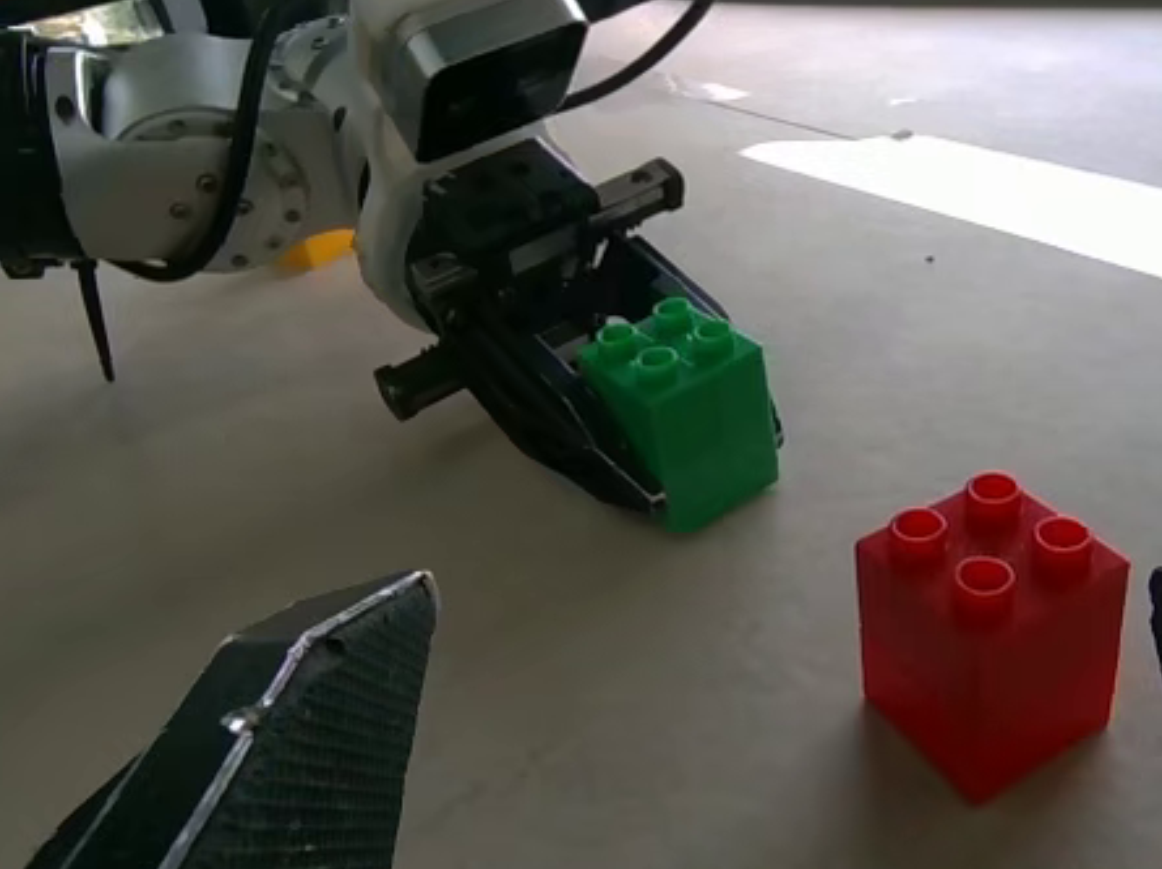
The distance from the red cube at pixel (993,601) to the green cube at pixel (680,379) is 0.099m.
